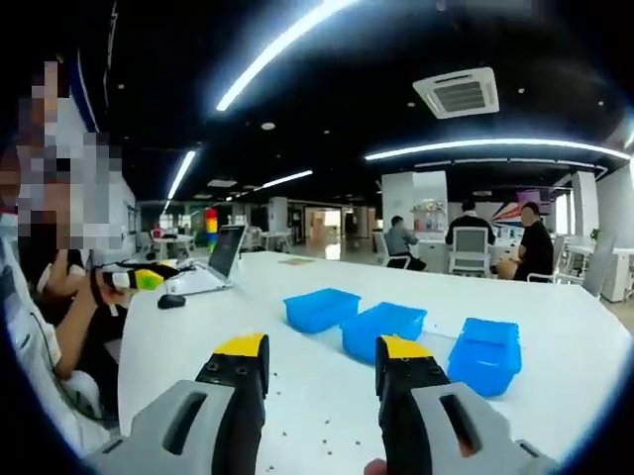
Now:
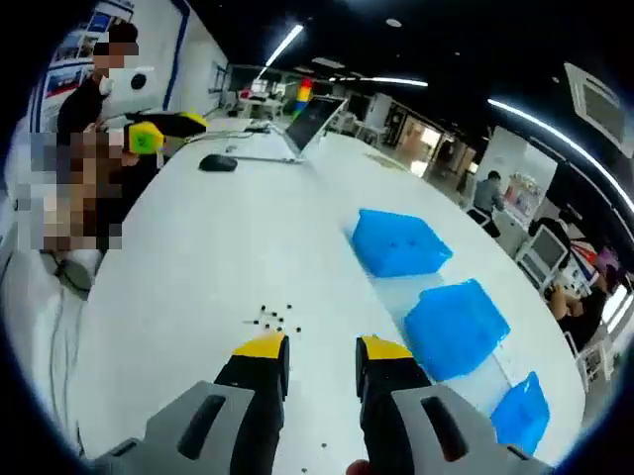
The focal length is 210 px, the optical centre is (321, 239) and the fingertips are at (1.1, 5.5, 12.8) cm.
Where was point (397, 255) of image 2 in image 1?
[317, 313]
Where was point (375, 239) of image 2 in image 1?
[302, 313]
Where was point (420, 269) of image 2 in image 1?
[342, 316]
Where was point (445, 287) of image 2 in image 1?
[358, 315]
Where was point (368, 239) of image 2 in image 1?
[296, 316]
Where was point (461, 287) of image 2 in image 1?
[372, 310]
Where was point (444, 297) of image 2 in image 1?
[360, 321]
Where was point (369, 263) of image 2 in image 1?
[305, 329]
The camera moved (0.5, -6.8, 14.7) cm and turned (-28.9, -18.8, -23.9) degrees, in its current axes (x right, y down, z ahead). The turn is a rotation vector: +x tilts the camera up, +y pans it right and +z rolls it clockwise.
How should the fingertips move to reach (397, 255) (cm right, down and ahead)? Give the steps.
Match in image 1: (317, 313)
Lens distortion: too large to triangulate
Estimated depth ≈ 28.7 cm
Right of the camera ≈ 10.9 cm
Down from the camera ≈ 2.4 cm
Offset = (right, down, depth) - fingertips = (10.9, 2.4, 28.7) - (1.1, 5.5, 12.8) = (9.8, -3.1, 15.9) cm
Is that point where the fingertips would close? no
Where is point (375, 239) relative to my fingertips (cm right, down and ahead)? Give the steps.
Match in image 1: (302, 313)
Lens distortion: too large to triangulate
Estimated depth ≈ 31.4 cm
Right of the camera ≈ 8.3 cm
Down from the camera ≈ 0.1 cm
Offset = (right, down, depth) - fingertips = (8.3, 0.1, 31.4) - (1.1, 5.5, 12.8) = (7.2, -5.4, 18.6) cm
Is that point where the fingertips would close? no
